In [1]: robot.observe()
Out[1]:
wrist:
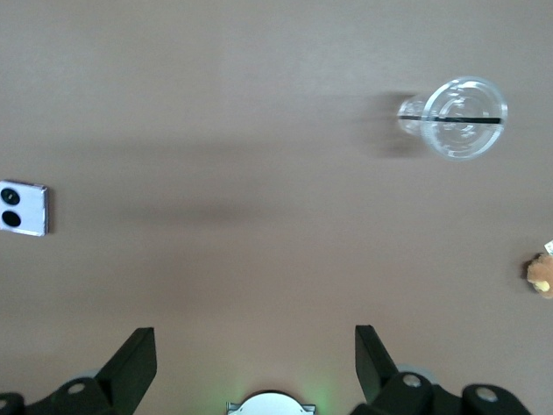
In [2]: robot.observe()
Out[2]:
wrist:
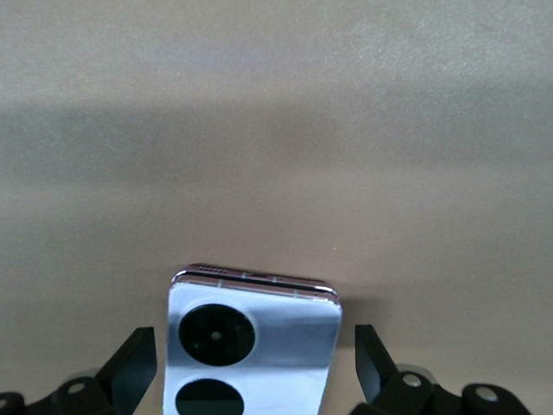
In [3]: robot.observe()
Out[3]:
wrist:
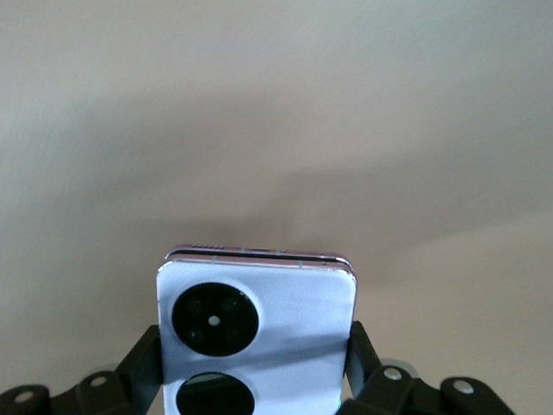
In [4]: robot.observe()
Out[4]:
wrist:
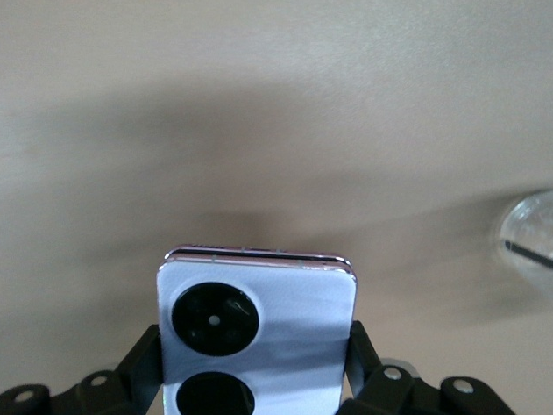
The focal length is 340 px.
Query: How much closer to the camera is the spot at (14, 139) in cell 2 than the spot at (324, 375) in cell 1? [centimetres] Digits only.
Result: 54.4
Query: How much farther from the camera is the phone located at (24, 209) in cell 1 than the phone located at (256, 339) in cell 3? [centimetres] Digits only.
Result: 44.1
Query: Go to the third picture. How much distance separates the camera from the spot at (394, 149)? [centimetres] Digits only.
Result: 20.6
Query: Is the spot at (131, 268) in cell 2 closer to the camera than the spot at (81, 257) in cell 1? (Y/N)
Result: Y
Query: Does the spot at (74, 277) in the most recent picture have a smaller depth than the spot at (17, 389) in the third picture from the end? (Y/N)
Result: N
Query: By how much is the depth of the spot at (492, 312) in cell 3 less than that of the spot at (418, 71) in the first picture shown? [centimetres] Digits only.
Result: 25.7
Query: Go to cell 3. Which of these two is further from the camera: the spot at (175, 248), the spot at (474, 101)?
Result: spot at (474, 101)
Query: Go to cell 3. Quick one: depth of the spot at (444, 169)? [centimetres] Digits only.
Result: 21.1
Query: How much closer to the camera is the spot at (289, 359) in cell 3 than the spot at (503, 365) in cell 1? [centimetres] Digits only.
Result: 54.0
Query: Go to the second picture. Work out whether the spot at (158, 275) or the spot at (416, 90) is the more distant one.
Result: spot at (158, 275)
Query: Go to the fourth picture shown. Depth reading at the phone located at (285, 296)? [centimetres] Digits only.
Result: 12.5
